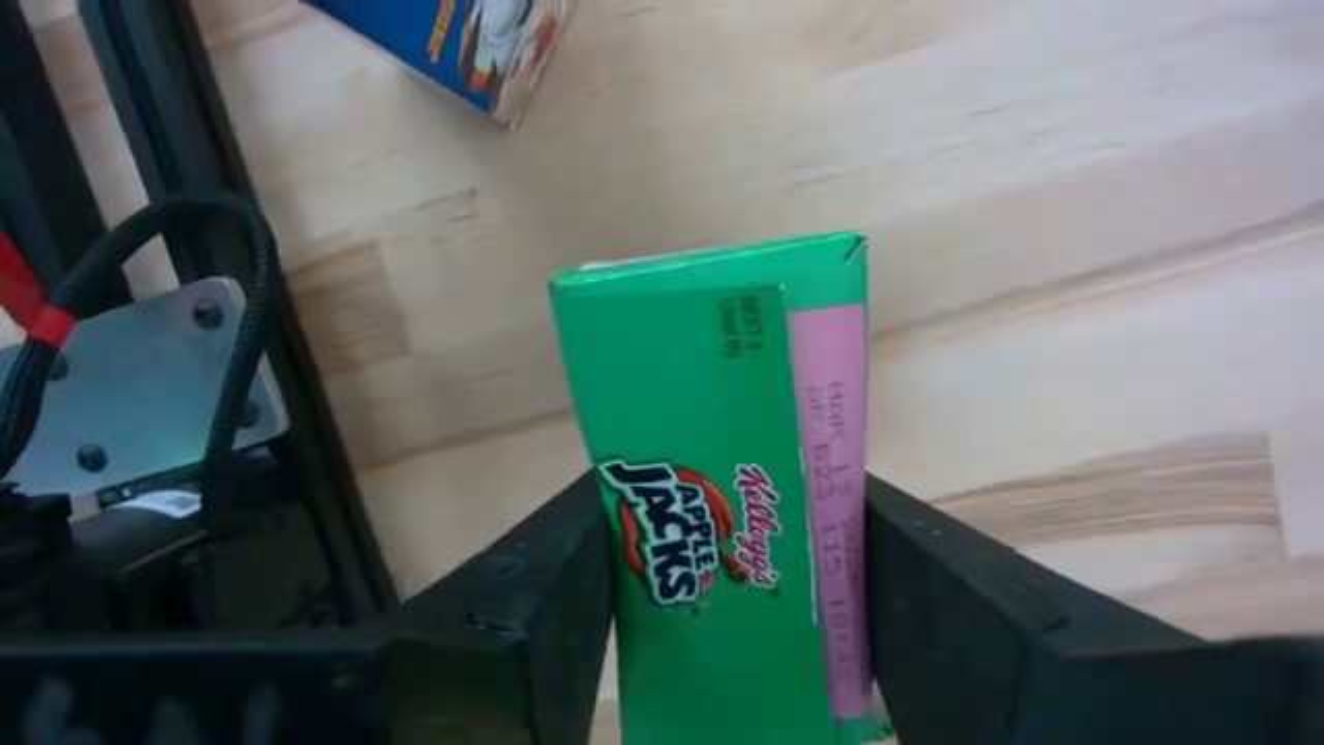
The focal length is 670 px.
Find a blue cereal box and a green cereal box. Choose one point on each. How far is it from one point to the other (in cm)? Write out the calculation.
Blue cereal box: at (476, 42), depth ≈ 15.8 cm
Green cereal box: at (710, 334), depth ≈ 8.3 cm
Difference across the image ≈ 9.0 cm
Depth difference = 15.8 − 8.3 = 7.5 cm
Distance = √(difference across the image² + depth difference²) = √(9.0² + 7.5²) = 11.7 cm
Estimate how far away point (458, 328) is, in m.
0.217
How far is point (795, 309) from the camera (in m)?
0.081
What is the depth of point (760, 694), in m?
0.090
